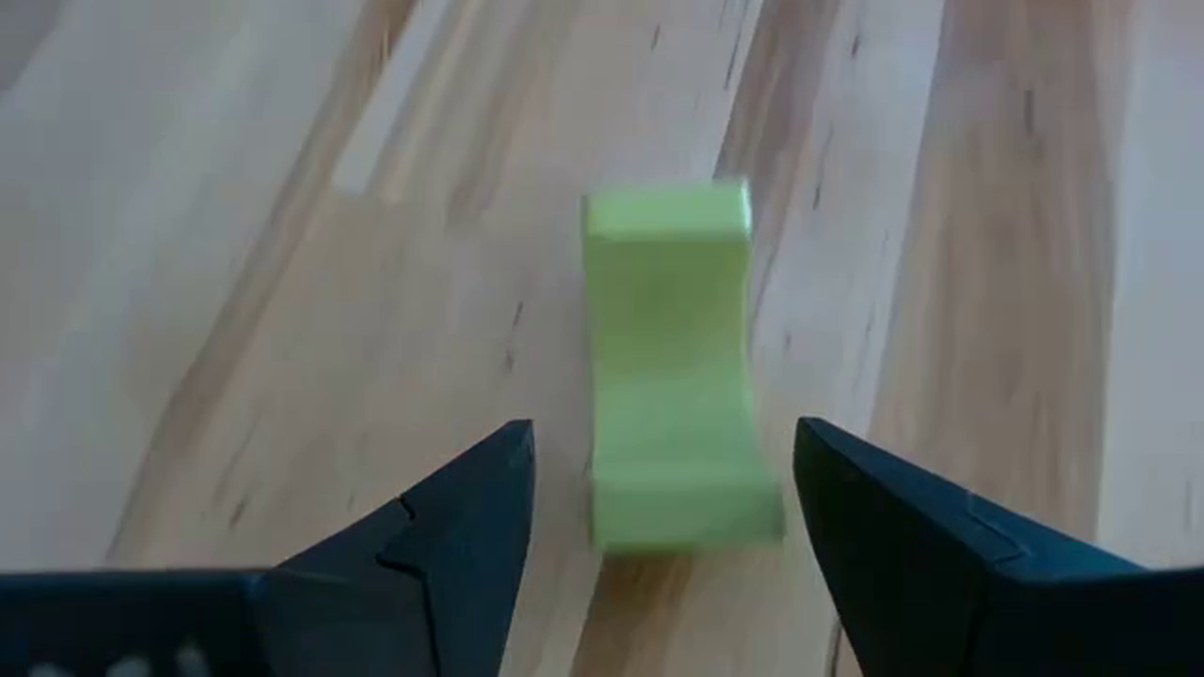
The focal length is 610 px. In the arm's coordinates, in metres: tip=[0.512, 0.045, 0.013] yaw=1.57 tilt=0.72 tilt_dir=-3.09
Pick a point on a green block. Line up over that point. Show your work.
Green block: at (687, 491)
Going straight down, the gripper lands at: (671, 444)
Gap right in the picture ≈ 0.001 m
Gap up in the picture ≈ -0.010 m
Picture right, in the arm's axes = (cos(yaw), sin(yaw)) = (cos(1.57), sin(1.57)) = (0.001, 1.000)
Picture up, in the arm's axes = (-sin(yaw), cos(yaw)) = (-1.000, 0.001)
Move = gap right × picture right + gap up × picture up = 0.001 × (0.001, 1.000) + (-0.010) × (-1.000, 0.001) = (0.010, 0.001) m
Target = tip + move = (0.512, 0.045) + (0.010, 0.001) = (0.522, 0.046) m
Distance to move = √(0.010² + 0.001²) = 0.010 m
Lined up before moving (within 0.02 m)? 0.010 < 0.02, so yes
